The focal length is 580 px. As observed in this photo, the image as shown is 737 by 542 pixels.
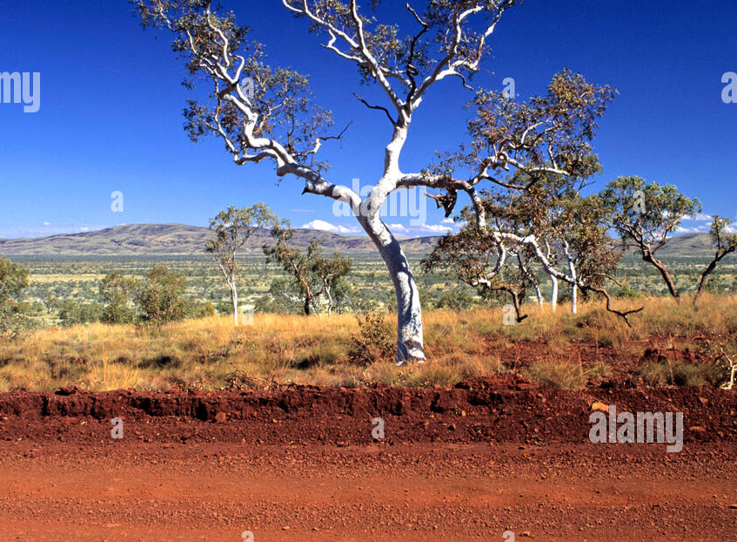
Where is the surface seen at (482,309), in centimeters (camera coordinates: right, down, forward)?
(349, 116, 1761)

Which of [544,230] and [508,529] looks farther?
[544,230]

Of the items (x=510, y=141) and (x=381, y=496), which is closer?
(x=381, y=496)

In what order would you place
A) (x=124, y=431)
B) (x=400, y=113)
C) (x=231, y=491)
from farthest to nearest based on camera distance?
(x=400, y=113) → (x=124, y=431) → (x=231, y=491)

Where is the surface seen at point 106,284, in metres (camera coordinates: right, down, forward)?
(-13.39, 0.65, 29.85)

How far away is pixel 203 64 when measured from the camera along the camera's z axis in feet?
37.8

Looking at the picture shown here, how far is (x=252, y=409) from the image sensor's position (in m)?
6.81

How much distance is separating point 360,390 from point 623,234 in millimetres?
17063

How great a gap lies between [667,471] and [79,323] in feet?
76.8

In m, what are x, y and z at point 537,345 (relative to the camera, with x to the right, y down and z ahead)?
(3.28, 1.43, 11.20)

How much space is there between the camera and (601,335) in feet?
36.6

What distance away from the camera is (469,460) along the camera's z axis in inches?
220

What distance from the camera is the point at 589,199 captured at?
2036 centimetres

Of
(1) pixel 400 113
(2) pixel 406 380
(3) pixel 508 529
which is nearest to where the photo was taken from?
(3) pixel 508 529

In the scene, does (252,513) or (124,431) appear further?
(124,431)

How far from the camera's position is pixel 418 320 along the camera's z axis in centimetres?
991

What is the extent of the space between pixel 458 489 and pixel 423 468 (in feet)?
1.71

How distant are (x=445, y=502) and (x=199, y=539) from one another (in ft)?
6.23

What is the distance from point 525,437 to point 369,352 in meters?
4.69

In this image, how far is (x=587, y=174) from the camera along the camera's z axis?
36.3 ft

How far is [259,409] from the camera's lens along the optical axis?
6.81m

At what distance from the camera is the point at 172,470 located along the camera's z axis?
5.56 metres

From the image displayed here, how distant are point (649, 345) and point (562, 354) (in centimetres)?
168
